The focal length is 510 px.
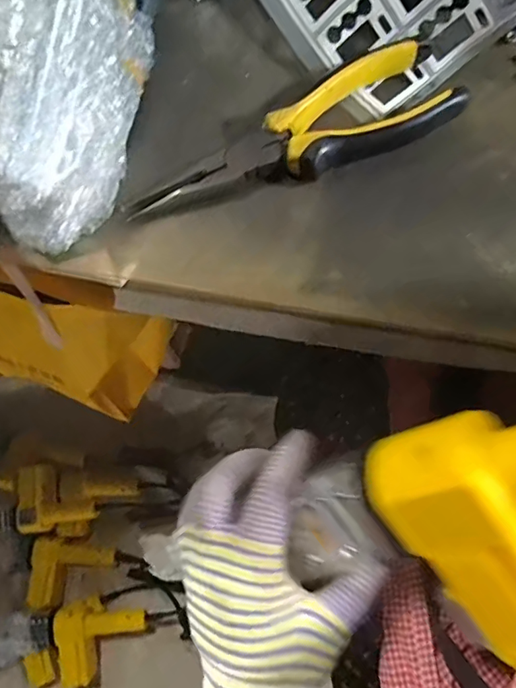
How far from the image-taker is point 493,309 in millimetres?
260

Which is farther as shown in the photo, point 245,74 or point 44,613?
point 44,613

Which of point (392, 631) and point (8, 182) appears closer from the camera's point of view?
point (8, 182)

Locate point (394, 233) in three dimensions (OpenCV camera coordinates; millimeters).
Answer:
(73, -59, 272)

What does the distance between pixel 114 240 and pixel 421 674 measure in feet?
1.056

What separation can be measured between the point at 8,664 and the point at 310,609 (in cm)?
85.5

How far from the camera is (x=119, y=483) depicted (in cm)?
97.0

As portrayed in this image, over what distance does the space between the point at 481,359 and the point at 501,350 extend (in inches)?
0.40

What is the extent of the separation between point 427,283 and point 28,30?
21.2cm

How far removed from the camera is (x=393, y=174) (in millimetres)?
278

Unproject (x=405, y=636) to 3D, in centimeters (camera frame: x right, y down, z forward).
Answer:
(9.5, 18.9, 32.8)

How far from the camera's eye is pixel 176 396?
1042 millimetres

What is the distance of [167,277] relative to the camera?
10.77 inches

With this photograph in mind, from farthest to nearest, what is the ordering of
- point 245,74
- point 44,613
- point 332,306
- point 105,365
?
point 44,613, point 105,365, point 245,74, point 332,306

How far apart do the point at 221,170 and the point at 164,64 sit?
0.096m

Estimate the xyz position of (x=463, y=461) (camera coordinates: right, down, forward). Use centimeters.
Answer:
(8.5, 4.9, 21.0)

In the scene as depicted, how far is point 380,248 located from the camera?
26.9cm

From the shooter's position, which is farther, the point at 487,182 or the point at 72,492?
the point at 72,492

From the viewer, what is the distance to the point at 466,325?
0.259 m

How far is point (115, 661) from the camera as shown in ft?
3.036

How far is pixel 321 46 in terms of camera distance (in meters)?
0.296

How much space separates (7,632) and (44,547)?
140 millimetres

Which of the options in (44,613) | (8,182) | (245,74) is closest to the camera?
(8,182)
